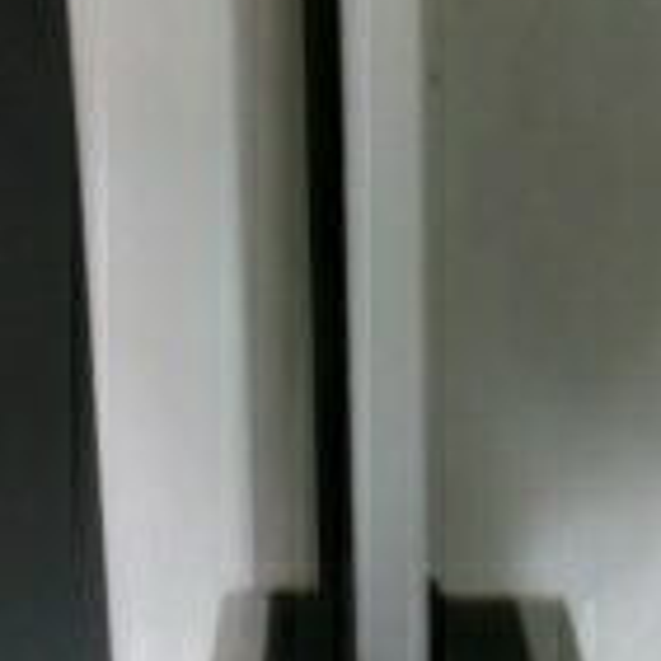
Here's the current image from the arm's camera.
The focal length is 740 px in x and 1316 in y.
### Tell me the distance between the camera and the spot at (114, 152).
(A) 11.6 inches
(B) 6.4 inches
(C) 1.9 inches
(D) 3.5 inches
(D) 3.5 inches

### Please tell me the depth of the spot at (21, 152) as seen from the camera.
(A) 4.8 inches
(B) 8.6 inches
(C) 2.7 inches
(A) 4.8 inches

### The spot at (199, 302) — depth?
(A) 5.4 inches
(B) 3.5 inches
(B) 3.5 inches

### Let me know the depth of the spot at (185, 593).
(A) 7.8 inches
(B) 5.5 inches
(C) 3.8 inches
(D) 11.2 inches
(C) 3.8 inches

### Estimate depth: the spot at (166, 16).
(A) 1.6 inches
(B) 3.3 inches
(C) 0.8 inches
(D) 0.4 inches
(B) 3.3 inches

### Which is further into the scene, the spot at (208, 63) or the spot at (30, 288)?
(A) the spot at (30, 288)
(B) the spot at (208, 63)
(A) the spot at (30, 288)

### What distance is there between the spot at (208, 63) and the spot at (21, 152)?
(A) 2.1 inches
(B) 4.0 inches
(A) 2.1 inches

